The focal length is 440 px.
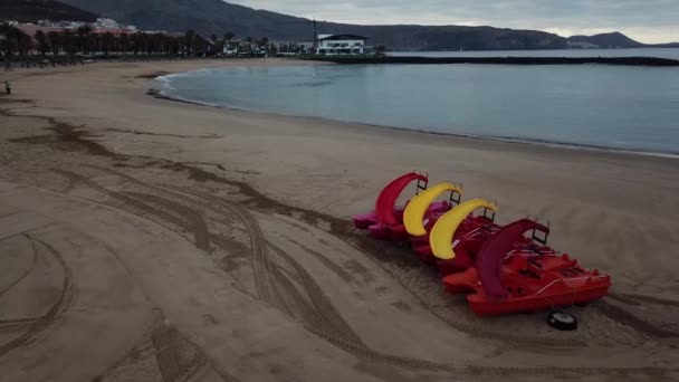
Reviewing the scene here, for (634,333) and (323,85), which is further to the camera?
(323,85)

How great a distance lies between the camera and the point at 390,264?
9086 millimetres

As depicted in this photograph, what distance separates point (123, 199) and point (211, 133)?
10.6 m

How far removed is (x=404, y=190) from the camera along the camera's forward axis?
13625mm

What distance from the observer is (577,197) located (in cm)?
1331

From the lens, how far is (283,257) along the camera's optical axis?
915cm

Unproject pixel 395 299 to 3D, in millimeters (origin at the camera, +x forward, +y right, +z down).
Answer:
(7770, 998, 1928)

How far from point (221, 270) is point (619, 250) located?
8.57m

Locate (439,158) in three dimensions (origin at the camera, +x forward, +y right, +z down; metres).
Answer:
(18.70, 4.26, -1.40)

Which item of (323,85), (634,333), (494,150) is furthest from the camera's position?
(323,85)

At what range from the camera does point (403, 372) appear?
19.5 ft

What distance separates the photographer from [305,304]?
7508 mm

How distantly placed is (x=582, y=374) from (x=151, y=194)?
11.2 metres

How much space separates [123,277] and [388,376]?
17.2 ft

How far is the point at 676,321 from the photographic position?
7.21 metres

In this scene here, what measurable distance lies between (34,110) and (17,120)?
4.45 metres

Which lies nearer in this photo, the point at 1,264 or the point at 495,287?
the point at 495,287

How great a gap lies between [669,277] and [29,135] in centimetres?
2403

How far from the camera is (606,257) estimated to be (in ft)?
30.9

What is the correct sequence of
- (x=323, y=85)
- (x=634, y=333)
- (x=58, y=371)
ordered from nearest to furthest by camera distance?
(x=58, y=371), (x=634, y=333), (x=323, y=85)

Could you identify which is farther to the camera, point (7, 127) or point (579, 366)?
point (7, 127)

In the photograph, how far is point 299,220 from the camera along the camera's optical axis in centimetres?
1115

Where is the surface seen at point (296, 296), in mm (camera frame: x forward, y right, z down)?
(7719, -756, 1856)
